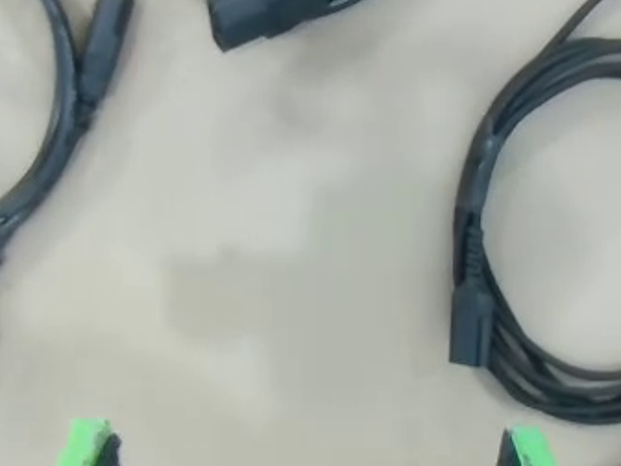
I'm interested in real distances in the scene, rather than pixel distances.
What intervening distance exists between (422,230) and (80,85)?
15.4 centimetres

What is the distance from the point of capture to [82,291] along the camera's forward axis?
287 mm

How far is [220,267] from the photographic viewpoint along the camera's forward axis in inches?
11.18

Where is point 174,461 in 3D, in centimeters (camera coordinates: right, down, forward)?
(-6.4, 10.4, 29.4)

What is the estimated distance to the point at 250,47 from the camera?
27.4cm

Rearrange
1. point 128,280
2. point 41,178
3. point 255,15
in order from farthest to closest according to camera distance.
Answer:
point 128,280 > point 41,178 > point 255,15

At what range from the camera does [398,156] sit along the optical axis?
0.907 ft

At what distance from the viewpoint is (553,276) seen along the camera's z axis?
0.279m

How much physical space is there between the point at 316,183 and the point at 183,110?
2.54 inches

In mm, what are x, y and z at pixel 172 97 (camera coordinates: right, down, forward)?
(-59, -57, 278)

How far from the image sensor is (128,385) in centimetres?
29.1

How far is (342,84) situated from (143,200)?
97 mm

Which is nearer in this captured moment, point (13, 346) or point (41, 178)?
point (41, 178)

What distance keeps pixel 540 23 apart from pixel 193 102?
152 mm

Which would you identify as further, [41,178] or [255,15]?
[41,178]

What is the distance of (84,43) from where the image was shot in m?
0.275

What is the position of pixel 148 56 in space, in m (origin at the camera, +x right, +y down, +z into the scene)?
(-0.070, -0.075, 0.276)

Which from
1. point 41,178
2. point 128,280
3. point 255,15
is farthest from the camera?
point 128,280

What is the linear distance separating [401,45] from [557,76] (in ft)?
0.216

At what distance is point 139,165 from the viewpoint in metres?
0.281

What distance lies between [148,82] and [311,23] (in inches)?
2.87

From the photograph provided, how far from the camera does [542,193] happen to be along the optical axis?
0.275 m
